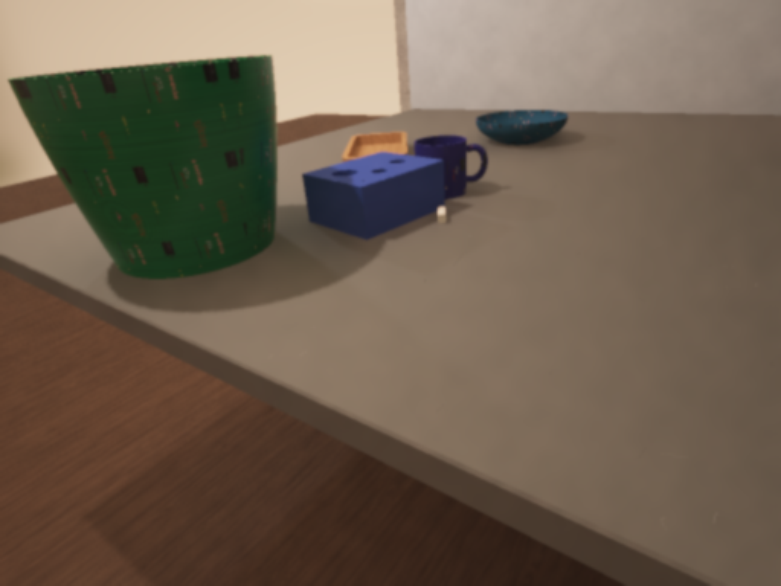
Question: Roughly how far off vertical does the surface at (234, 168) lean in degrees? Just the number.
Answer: 10

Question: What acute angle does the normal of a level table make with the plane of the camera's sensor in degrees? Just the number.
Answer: 27

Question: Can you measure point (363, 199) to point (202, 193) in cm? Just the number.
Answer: 17.1

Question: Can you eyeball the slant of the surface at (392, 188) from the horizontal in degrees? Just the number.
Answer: 90

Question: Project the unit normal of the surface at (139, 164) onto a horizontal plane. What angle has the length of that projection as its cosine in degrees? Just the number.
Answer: 9

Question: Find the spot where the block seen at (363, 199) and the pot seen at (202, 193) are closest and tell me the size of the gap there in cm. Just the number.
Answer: 3.5

